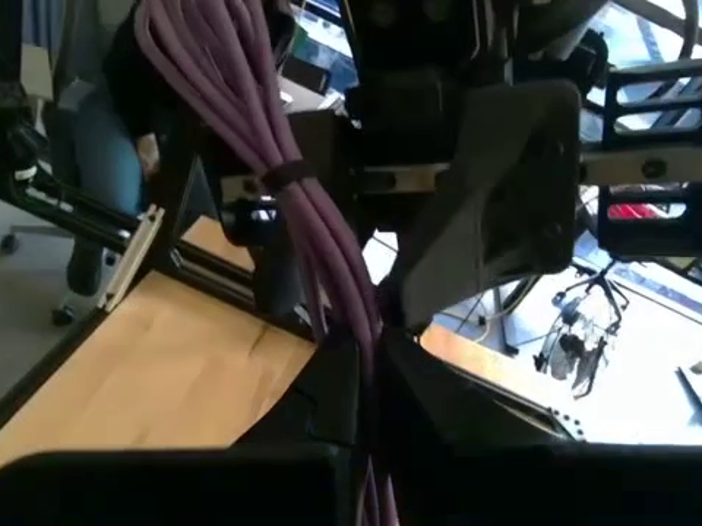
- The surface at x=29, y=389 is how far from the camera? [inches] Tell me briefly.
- Along the camera's viewing axis, the surface at x=29, y=389 is 19.0 in out.
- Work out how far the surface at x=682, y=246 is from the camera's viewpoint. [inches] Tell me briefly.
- The range from the camera to the surface at x=682, y=246 is 6.1 in.
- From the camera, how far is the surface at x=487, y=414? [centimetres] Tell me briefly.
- From the lens, the surface at x=487, y=414 is about 6.7 cm away.
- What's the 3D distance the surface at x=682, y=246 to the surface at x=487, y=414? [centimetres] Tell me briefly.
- Straight-line distance, the surface at x=682, y=246 to the surface at x=487, y=414: 12.6 cm.
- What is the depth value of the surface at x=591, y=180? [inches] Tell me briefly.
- Measured from the camera, the surface at x=591, y=180 is 5.9 in away.
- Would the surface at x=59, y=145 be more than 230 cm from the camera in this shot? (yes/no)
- No
